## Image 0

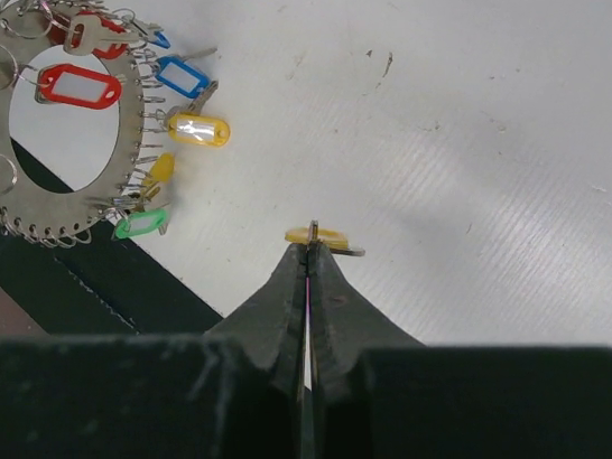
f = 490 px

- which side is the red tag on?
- left
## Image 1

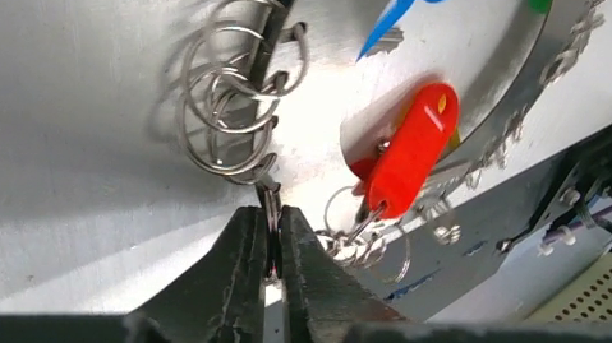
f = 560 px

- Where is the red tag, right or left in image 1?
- right
